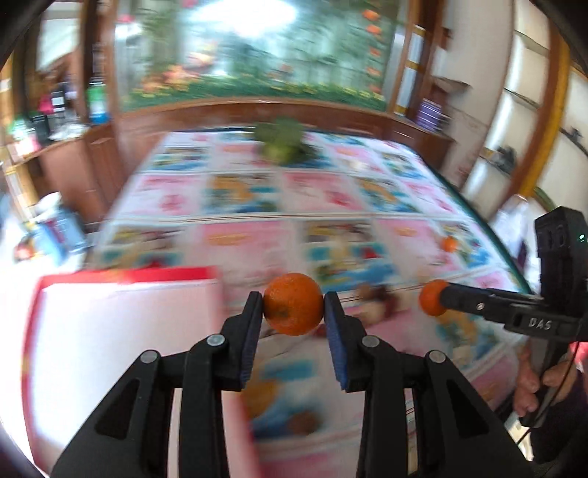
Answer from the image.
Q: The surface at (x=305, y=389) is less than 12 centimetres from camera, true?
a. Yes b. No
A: b
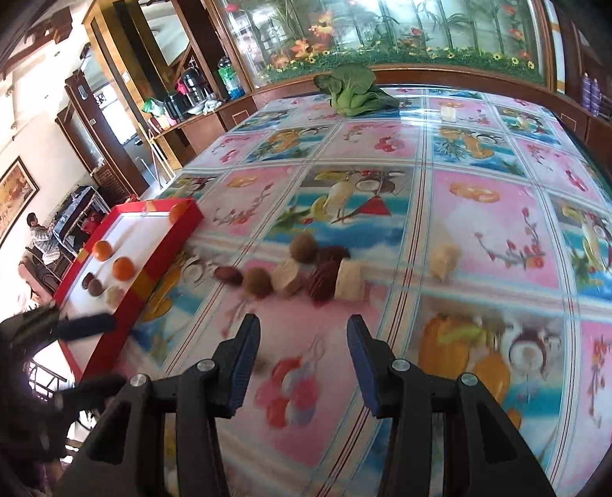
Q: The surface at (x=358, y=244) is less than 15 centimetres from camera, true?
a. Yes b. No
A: b
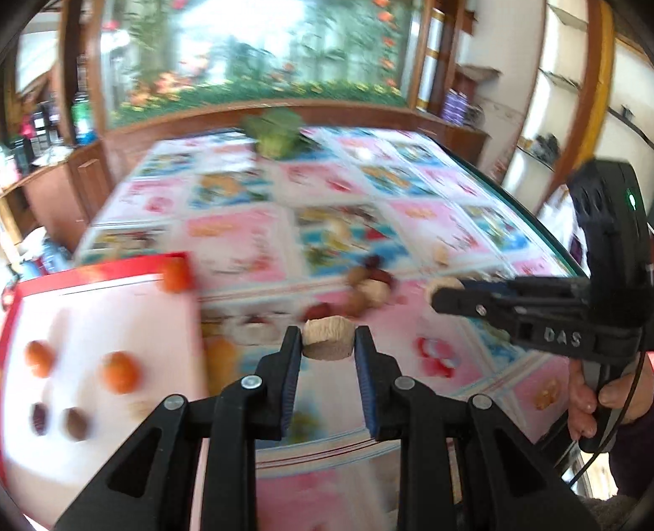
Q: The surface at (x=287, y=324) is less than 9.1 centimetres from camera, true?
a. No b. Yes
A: a
